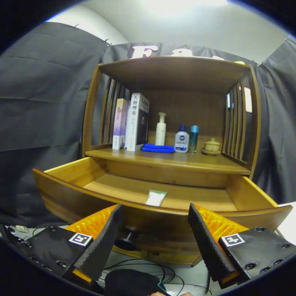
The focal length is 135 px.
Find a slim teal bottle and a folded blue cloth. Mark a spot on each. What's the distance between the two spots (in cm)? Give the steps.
Slim teal bottle: pixel (193, 138), depth ~ 58.5 cm
Folded blue cloth: pixel (158, 148), depth ~ 55.2 cm
Difference in the image plane ~ 16.7 cm
Depth difference = 58.5 - 55.2 = 3.3 cm
Distance = sqrt(difference in the image plane**2 + depth difference**2) = sqrt(16.7**2 + 3.3**2) = 17.0 cm
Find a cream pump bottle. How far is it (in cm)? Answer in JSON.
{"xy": [161, 129], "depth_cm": 59.9}
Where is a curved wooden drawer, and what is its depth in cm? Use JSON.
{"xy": [78, 197], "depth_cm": 18.8}
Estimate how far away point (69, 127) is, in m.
0.815
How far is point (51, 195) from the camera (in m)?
0.209
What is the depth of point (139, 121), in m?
0.532
